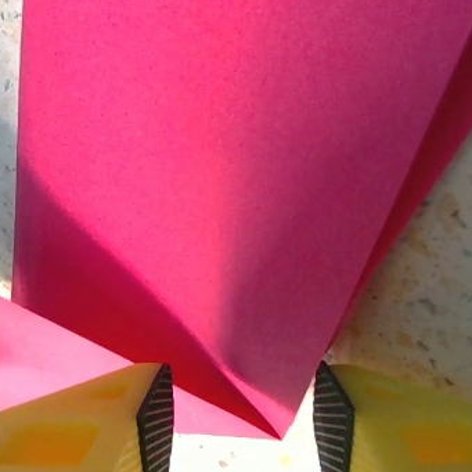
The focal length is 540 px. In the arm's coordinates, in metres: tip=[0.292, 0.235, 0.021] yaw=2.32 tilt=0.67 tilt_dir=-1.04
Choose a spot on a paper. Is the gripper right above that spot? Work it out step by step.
Paper: at (251, 20)
Where the gripper would land: (279, 358)
Error right in the image ≈ -0.004 m
Error up in the image ≈ 0.060 m
Image right, in the arm's axes = (cos(yaw), sin(yaw)) = (cos(2.32), sin(2.32)) = (-0.681, 0.732)
Image up, in the arm's axes = (-sin(yaw), cos(yaw)) = (-0.732, -0.681)
Move = error right × image right + error up × image up = -0.004 × (-0.681, 0.732) + 0.060 × (-0.732, -0.681) = (-0.041, -0.044) m
New position = tip + move = (0.292, 0.235) + (-0.041, -0.044) = (0.251, 0.191) m
Length of the move = √((-0.041)² + (-0.044)²) = 0.060 m
Lined up (within 0.02 m)? 0.060 ≥ 0.02, so no
